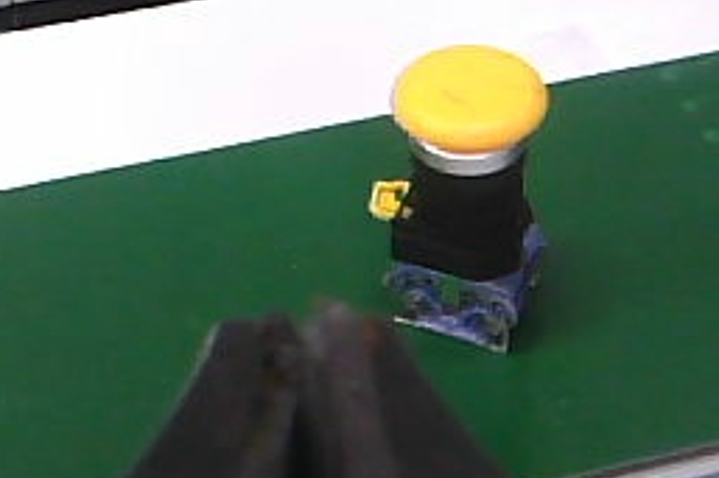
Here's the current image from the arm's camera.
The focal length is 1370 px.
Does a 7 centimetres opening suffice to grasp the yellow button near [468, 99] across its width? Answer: Yes.
